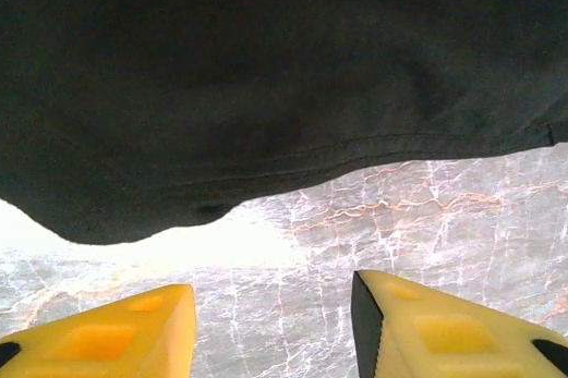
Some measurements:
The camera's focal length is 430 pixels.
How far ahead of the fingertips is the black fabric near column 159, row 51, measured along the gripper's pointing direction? Roughly 0.053 m.
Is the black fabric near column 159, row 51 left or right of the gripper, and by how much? Left by 0.033 m.
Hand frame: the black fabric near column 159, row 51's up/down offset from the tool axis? Up by 0.040 m.
